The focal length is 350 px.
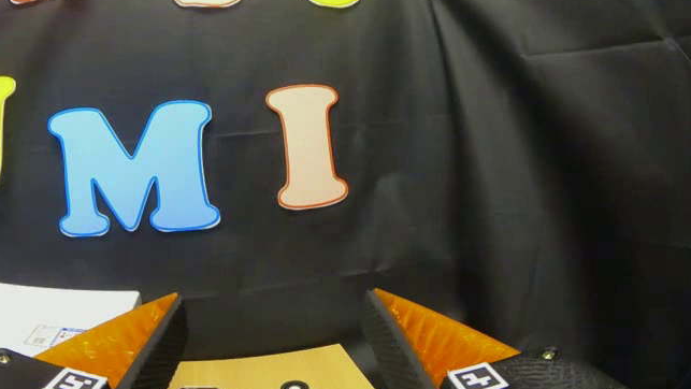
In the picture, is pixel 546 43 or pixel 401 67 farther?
pixel 401 67

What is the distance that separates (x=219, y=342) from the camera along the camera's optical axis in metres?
0.655

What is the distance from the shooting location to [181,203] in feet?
2.059

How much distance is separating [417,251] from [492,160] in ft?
0.962

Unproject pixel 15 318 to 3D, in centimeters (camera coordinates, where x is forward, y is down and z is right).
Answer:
(29.7, 23.9, -45.8)

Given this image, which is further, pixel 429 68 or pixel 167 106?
pixel 429 68

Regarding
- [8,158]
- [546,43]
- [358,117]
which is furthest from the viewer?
[358,117]

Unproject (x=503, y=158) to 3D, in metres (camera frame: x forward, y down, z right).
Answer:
(0.693, -0.077, 0.349)

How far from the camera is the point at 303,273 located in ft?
2.413

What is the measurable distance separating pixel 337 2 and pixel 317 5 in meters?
0.057

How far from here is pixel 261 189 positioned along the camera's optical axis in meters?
0.695

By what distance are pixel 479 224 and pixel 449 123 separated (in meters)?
0.278

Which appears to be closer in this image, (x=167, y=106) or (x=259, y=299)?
(x=167, y=106)

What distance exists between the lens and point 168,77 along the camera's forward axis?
0.581 metres

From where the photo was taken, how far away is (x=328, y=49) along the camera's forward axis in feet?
2.379

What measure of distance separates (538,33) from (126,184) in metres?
0.913

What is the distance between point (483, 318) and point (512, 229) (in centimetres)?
25.4

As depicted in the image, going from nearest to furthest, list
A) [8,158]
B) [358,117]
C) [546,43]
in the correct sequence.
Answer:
[8,158] < [546,43] < [358,117]

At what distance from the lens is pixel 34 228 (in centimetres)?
46.4

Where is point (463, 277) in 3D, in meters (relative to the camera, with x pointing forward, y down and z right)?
(0.790, 0.233, 0.295)

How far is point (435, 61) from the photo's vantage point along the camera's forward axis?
0.782 m

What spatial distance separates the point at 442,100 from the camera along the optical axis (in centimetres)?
79.0

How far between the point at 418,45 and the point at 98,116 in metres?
0.761
